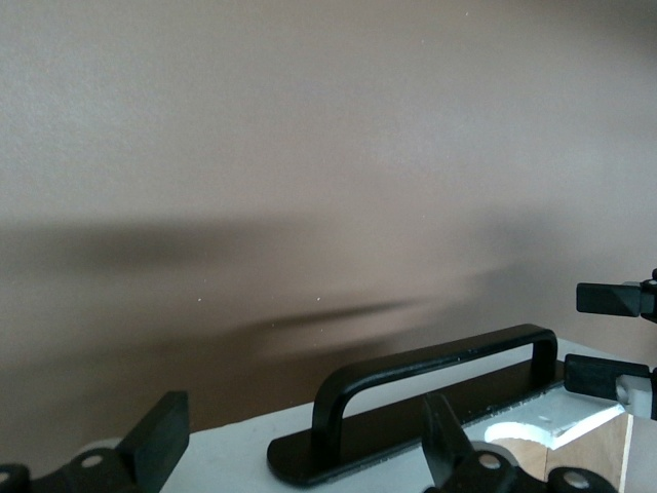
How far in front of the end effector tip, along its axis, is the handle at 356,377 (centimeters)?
1.1
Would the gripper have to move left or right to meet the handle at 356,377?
right
